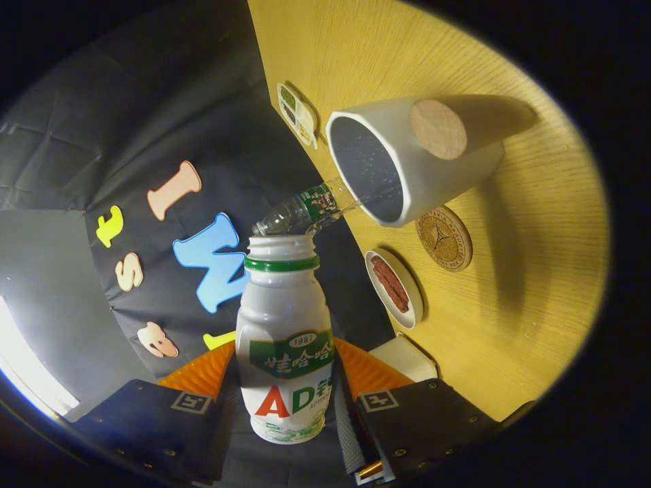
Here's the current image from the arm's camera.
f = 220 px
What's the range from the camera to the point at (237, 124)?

about 73.7 cm

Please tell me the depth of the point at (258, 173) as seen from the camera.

about 76.5 cm

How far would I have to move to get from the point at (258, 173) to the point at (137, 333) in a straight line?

about 113.9 cm

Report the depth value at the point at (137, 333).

about 78.0 cm

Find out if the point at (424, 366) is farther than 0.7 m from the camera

no

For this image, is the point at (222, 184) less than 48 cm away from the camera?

no

